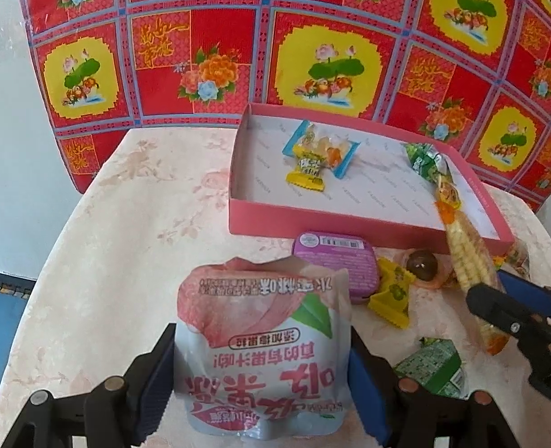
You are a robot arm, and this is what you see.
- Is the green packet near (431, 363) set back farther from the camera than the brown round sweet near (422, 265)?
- No.
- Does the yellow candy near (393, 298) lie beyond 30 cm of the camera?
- No.
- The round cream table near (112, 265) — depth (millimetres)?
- Around 163 mm.
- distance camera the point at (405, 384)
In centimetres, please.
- Around 6.9 cm.
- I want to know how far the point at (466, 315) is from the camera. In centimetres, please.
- Around 17.3 cm.
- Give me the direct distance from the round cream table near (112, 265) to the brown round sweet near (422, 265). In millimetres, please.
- Around 225 mm.
